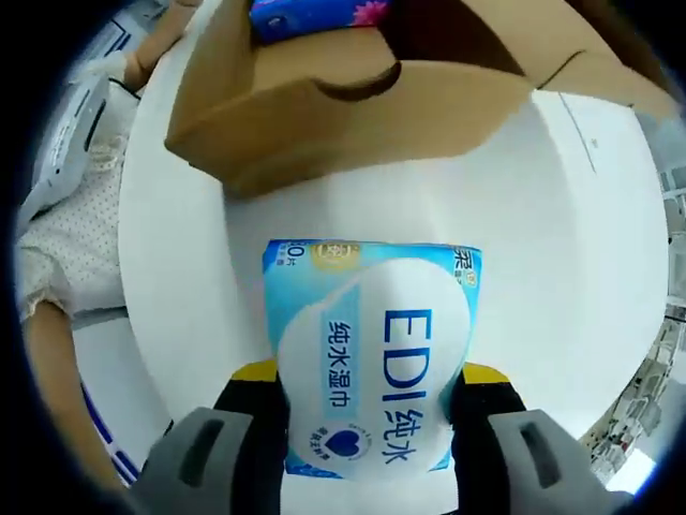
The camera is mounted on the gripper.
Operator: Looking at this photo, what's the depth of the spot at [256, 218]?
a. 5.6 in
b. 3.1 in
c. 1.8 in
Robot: a
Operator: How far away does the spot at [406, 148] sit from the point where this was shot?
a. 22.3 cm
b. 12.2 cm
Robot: b
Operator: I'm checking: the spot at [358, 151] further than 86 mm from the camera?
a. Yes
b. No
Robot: a
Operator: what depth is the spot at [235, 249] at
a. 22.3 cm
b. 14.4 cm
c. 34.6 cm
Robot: b
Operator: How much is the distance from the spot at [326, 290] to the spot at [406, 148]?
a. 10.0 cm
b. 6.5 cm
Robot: a
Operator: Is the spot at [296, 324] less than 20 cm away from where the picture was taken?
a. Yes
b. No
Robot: a
